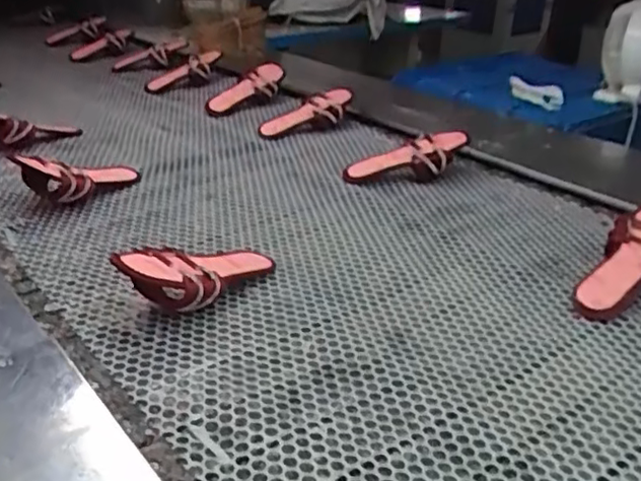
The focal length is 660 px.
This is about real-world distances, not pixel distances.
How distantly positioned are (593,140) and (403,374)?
3.195 ft

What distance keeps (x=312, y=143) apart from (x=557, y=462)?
0.99 meters

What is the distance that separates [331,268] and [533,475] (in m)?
0.42

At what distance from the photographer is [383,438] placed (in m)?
0.62

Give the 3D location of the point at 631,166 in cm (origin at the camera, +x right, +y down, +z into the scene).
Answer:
(64.8, -15.4, 140.4)

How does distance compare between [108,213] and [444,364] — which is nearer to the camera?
[444,364]

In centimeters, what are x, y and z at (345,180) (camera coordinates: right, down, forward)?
(4.5, -11.1, 121.5)

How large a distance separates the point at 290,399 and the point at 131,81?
156.5 cm

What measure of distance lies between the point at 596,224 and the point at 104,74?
1.62 metres

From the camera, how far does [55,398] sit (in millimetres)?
611

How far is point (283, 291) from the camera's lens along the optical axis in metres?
0.86

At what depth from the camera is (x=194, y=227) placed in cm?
105.2

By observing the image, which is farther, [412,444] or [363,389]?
[363,389]

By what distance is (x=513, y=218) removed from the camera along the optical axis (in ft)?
3.57

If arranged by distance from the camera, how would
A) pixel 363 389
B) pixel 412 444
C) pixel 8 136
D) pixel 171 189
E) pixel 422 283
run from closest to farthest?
pixel 412 444 < pixel 363 389 < pixel 422 283 < pixel 171 189 < pixel 8 136

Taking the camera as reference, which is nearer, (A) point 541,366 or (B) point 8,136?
(A) point 541,366

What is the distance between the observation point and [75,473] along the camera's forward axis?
0.53m

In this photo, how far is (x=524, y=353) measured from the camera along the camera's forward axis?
2.452 ft

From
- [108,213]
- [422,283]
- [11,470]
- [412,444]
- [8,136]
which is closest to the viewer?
[11,470]

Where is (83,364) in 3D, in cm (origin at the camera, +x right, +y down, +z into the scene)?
(-25.2, 13.2, 69.3)

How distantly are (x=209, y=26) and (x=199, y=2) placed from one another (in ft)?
0.60

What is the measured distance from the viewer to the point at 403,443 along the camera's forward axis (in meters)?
0.61

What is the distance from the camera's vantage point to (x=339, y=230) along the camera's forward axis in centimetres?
104.1
